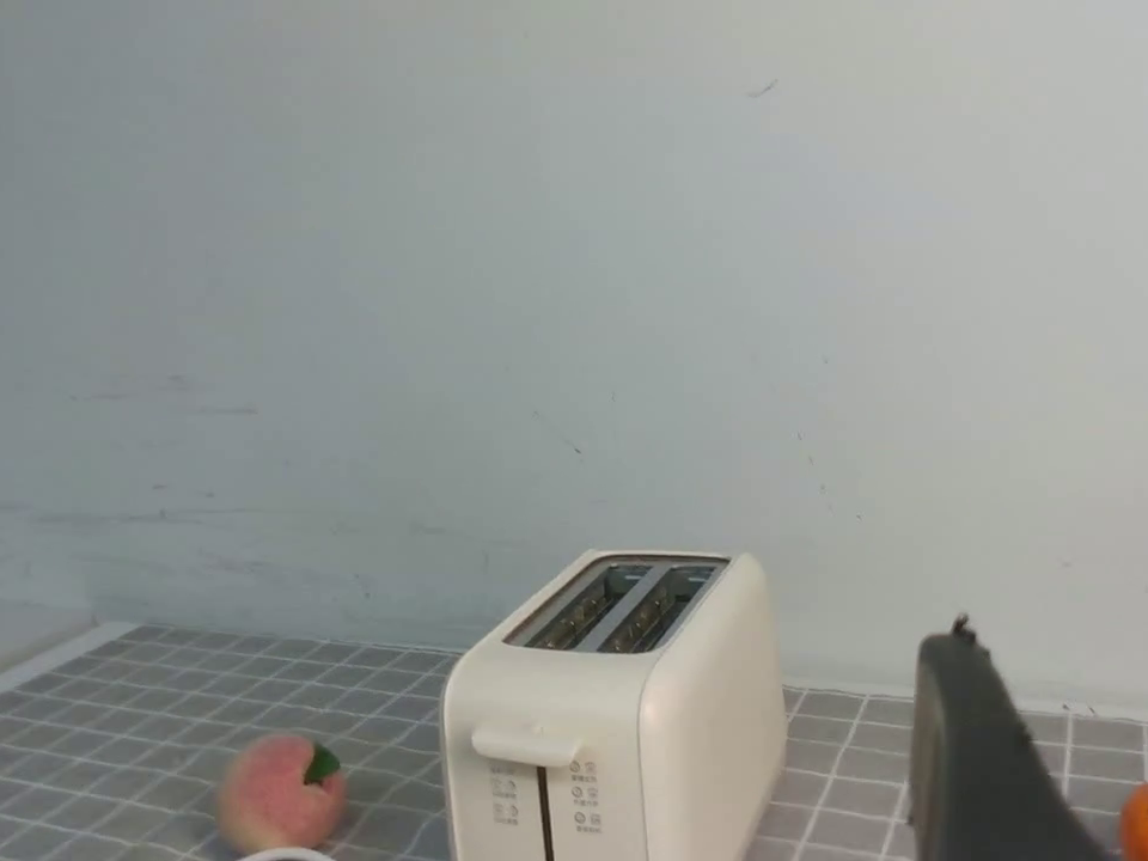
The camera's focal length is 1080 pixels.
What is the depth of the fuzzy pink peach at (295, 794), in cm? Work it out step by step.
Physical size: about 7.7 cm
Edges: (218, 794), (344, 794)
Apparent size = 344 - 218 = 126 px
Depth = focal length * physical size / apparent size = 1080 * 7.7 / 126 = 66.0 cm
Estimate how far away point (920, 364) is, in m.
0.778
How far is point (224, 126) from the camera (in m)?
0.958
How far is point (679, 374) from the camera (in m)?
0.854
